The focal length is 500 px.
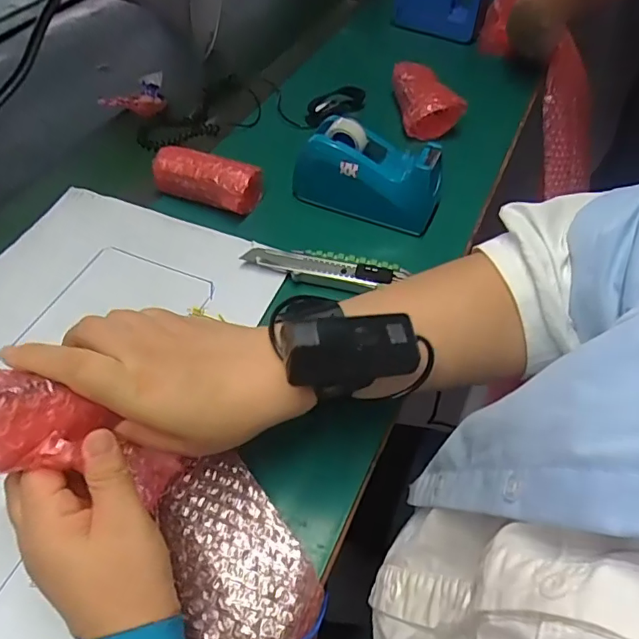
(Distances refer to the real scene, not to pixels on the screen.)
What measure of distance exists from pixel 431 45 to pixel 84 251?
1.966 feet

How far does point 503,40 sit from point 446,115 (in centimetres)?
29.6

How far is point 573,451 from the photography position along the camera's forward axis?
19.3 centimetres

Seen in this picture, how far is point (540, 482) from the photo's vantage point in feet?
0.661

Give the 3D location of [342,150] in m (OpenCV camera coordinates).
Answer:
(0.021, -0.155, 0.461)

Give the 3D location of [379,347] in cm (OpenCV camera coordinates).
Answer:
(3.0, 1.4, 25.1)

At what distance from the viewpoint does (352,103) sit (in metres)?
0.608

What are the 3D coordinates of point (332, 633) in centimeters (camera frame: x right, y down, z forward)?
(1.3, 31.3, 50.3)

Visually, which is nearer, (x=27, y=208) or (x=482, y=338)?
(x=482, y=338)

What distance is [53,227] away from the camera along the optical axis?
18.61 inches

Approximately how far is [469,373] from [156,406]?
0.626ft

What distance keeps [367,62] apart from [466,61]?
0.145 metres

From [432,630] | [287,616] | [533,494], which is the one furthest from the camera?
[287,616]

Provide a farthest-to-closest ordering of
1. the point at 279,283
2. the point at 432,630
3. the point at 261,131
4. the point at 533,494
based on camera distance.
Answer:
the point at 261,131 → the point at 279,283 → the point at 432,630 → the point at 533,494

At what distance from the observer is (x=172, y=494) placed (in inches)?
12.85

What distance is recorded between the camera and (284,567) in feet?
0.992

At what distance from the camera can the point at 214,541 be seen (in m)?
0.311

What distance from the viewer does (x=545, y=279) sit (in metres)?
0.297

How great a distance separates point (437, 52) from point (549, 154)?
24.7 centimetres

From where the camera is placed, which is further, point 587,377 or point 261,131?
point 261,131

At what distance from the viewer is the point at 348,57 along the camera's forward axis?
0.726 m

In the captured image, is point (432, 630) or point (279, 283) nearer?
point (432, 630)

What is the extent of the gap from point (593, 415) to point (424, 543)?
0.447 ft
